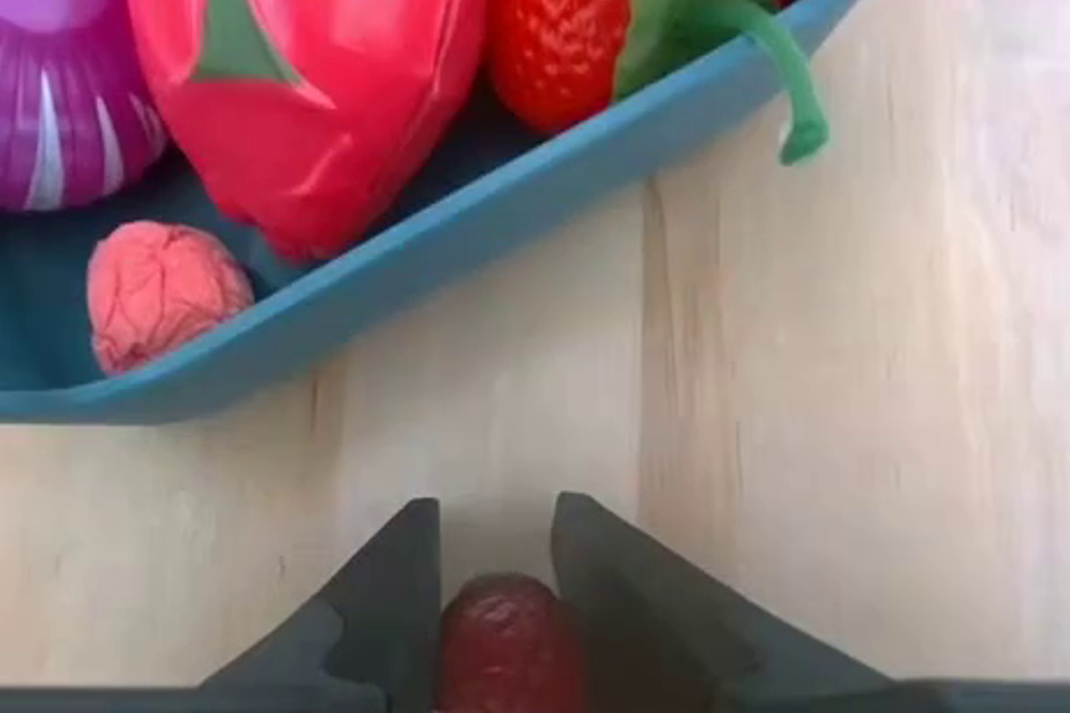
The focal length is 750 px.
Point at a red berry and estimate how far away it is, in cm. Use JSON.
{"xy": [510, 704], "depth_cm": 8.5}
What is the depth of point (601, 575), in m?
0.08
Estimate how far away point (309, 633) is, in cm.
6.6
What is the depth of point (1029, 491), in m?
0.10
